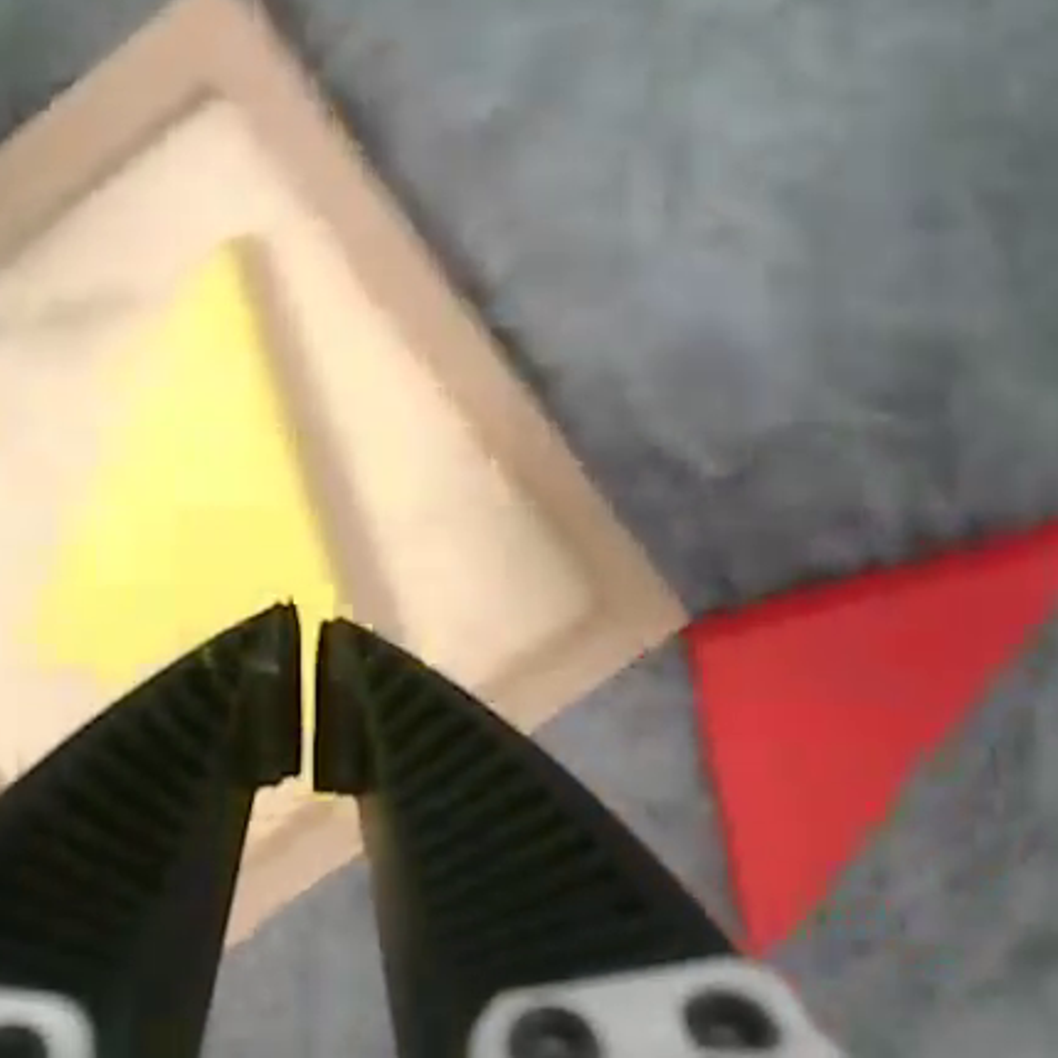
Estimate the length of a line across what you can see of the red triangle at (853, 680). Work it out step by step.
True size ~ 3.9 cm
Opposite edges: (757, 604), (934, 745)
Size in the image = sqrt((934 - 757)**2 + (745 - 604)**2) = 226 px
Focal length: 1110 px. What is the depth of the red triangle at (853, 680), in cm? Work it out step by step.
Distance from the camera = focal length * true size / size in the image = 1110 * 3.9 / 226 = 19.2 cm
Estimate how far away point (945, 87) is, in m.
0.166
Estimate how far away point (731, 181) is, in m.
0.168
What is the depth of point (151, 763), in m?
0.100
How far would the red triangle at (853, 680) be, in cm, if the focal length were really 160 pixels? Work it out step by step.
Distance from the camera = focal length * true size / size in the image = 160 * 3.9 / 226 = 2.8 cm
